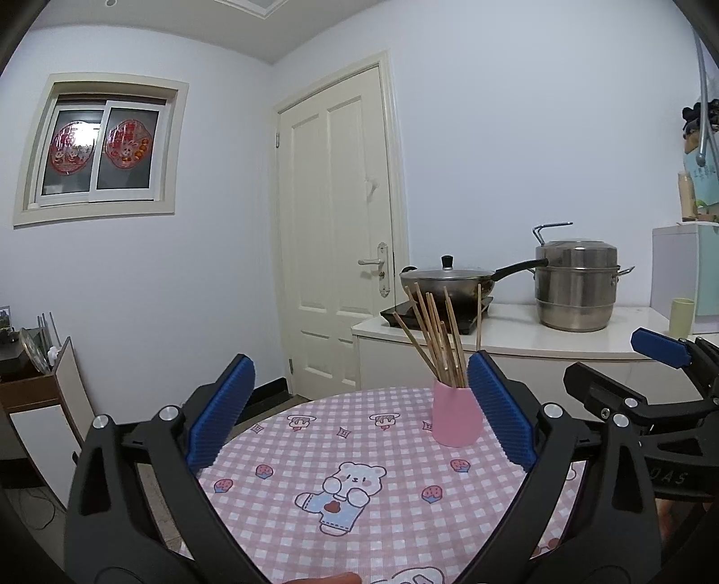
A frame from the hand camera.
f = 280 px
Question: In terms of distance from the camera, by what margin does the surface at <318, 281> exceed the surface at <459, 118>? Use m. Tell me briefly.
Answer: Depth difference is 0.57 metres.

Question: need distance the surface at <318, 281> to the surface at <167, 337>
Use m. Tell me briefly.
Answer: Best guess: 0.93 metres.

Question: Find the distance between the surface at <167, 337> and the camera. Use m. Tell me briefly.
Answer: Maybe 1.21 metres.

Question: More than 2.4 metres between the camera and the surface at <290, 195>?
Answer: No.

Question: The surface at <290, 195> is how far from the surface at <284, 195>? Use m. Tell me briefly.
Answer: It comes to 0.06 metres.

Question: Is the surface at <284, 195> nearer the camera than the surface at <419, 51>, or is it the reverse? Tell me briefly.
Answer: The surface at <419, 51> sits closer.

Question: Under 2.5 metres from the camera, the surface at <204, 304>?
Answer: Yes.

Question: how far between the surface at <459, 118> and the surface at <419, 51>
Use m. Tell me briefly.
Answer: I'd say 0.47 metres.

